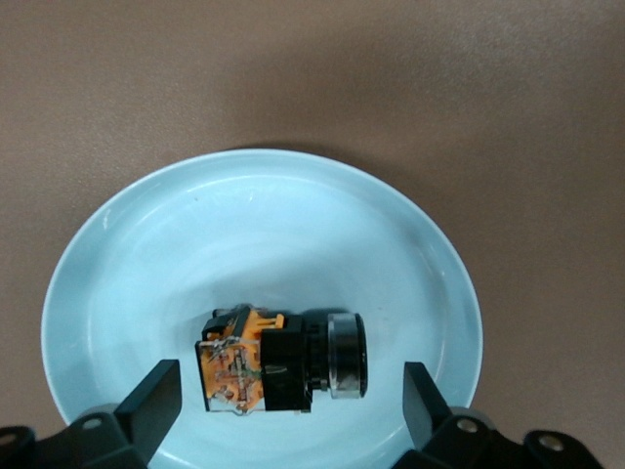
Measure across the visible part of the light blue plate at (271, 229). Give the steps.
Physical size ≈ 17.5 cm
Edges: (44, 309), (478, 309)
Size in the image = 478 - 44 = 434 px
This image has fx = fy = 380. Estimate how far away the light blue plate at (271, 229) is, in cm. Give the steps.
Distance = focal length * physical size / size in the image = 380 * 17.5 / 434 = 15.3 cm
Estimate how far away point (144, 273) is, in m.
0.161
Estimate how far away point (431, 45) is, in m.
0.144
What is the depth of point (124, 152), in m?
0.150
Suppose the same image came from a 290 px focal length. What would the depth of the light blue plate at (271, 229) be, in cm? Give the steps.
Distance = focal length * physical size / size in the image = 290 * 17.5 / 434 = 11.7 cm
